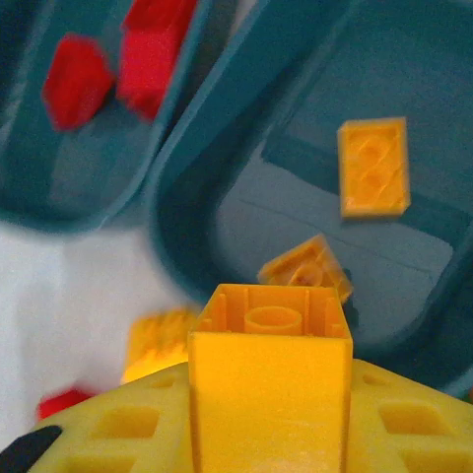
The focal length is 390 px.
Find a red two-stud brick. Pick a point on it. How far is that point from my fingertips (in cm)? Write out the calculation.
Where the fingertips would meet: at (268, 383), depth ≈ 9.3 cm
Red two-stud brick: at (80, 81), depth ≈ 23.1 cm
Ahead = object depth - fingertip depth = 23.1 - 9.3 = 13.8 cm
Right of the fingertips ≈ -11.1 cm
Down from the fingertips ≈ -12.9 cm
Total distance = √(ahead² + right² + down²) = √(13.8² + (-11.1)² + (-12.9)²) = 21.9 cm
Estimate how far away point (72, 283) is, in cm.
24.9
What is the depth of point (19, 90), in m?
0.27
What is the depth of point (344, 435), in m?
0.07
